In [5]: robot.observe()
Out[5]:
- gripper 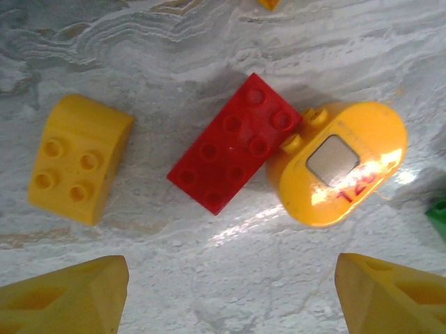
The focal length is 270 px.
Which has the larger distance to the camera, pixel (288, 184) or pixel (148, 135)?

pixel (148, 135)

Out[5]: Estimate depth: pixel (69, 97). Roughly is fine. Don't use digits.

thirteen centimetres

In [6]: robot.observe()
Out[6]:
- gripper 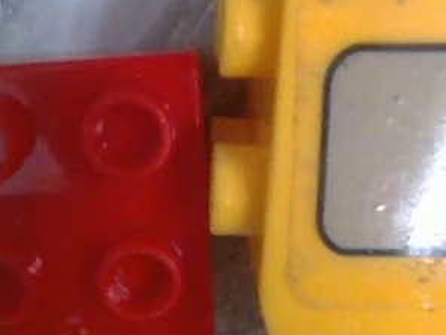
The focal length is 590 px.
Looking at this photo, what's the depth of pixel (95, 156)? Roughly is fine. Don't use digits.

six centimetres

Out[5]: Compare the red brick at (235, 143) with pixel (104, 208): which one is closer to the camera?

the red brick at (235, 143)

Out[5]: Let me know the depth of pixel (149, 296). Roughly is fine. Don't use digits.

seventeen centimetres

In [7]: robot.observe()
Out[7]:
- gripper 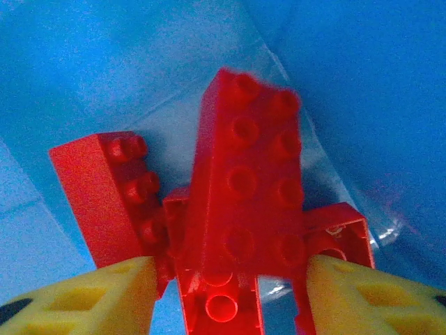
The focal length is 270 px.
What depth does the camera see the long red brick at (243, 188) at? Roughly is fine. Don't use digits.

seven centimetres

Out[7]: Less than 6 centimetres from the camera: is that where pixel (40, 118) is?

no

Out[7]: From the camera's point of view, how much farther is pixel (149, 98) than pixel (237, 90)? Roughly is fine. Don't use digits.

four centimetres

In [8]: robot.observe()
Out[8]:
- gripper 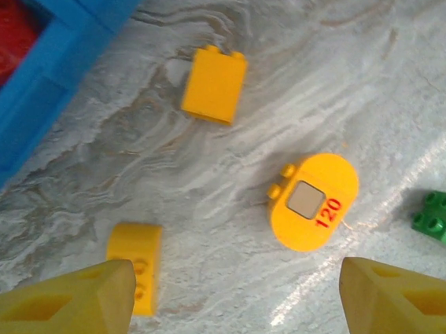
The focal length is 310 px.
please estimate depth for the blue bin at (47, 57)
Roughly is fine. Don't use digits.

sixteen centimetres

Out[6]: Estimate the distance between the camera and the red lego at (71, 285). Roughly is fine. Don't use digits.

seven centimetres

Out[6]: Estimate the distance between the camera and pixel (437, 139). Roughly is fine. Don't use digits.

five centimetres

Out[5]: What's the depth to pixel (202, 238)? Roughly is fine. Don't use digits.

sixteen centimetres

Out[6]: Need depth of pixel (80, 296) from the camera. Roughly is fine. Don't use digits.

seven centimetres

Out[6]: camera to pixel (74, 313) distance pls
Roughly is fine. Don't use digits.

seven centimetres

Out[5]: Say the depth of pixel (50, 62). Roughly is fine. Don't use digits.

thirteen centimetres

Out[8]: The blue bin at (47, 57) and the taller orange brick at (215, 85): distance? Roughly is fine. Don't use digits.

nine centimetres

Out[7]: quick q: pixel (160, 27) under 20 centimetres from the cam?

yes

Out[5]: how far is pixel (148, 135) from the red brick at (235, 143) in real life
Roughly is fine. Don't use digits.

five centimetres

